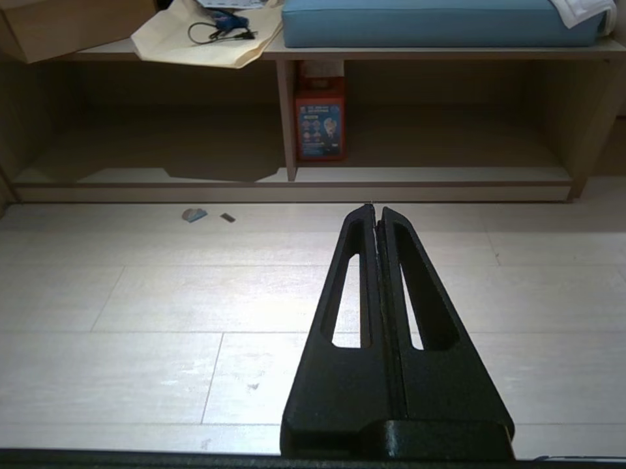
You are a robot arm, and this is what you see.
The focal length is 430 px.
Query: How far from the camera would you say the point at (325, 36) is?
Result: 951 mm
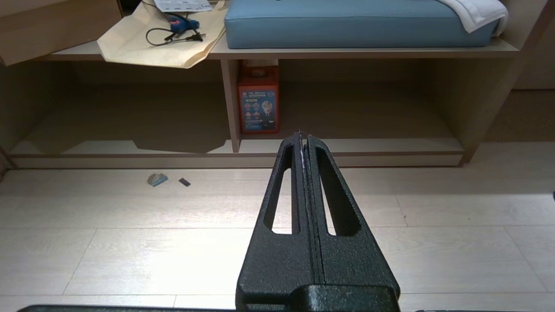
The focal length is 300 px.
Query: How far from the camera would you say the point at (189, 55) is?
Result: 755 mm
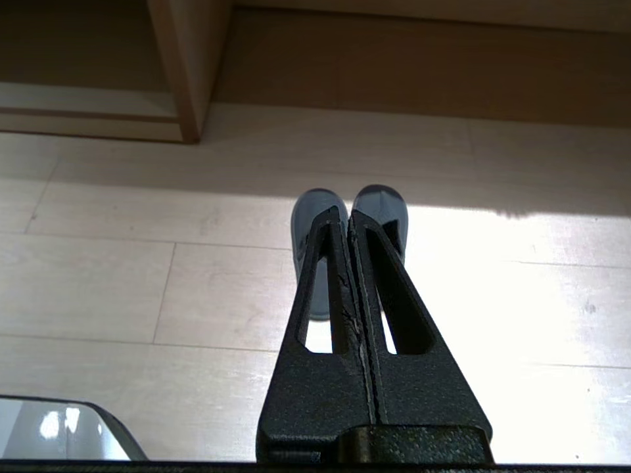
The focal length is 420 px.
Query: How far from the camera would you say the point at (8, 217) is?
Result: 805 mm
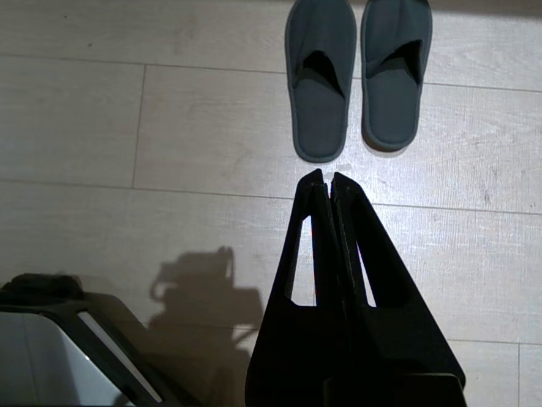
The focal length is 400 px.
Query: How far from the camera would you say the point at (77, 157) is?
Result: 618 mm
